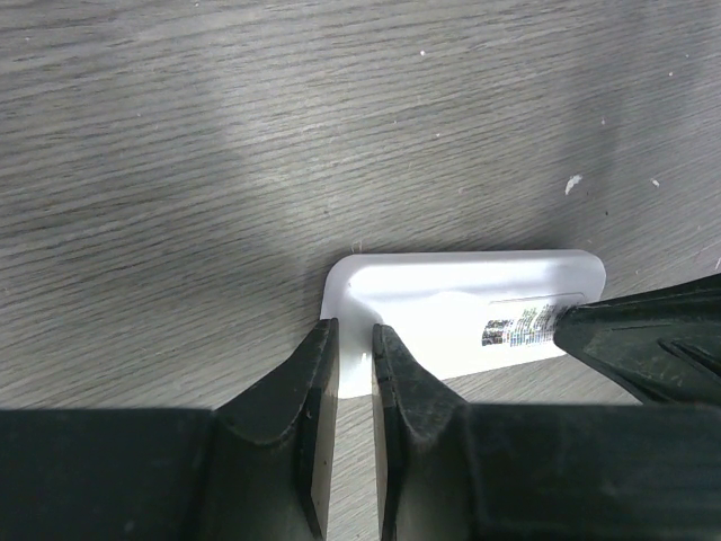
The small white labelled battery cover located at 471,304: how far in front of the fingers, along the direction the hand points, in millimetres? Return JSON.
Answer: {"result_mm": 18}
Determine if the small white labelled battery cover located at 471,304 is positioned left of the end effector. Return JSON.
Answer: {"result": false}
